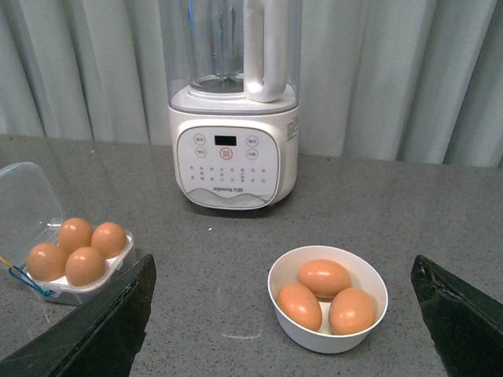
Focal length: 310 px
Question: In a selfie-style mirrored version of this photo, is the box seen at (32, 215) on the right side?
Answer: yes

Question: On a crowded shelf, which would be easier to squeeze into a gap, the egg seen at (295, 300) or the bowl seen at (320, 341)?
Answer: the egg

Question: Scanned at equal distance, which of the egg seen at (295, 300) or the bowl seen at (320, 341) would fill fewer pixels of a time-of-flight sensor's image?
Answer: the egg

